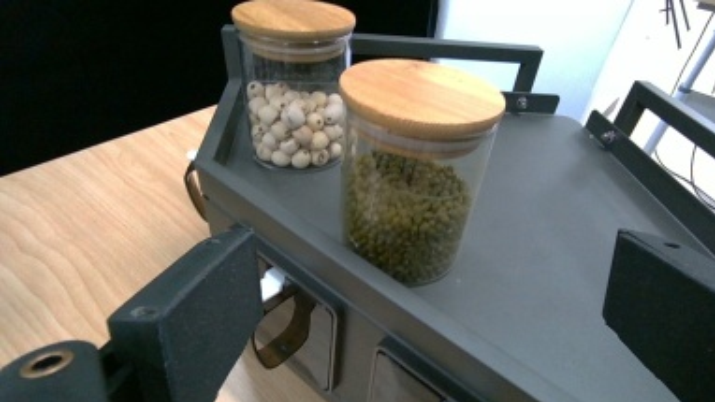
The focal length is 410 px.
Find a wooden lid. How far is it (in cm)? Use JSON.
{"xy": [298, 21], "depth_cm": 21.3}
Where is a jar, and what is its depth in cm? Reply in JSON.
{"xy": [425, 111], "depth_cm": 14.4}
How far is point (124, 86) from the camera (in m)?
1.097
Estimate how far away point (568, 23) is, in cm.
146.1
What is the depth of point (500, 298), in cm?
19.6
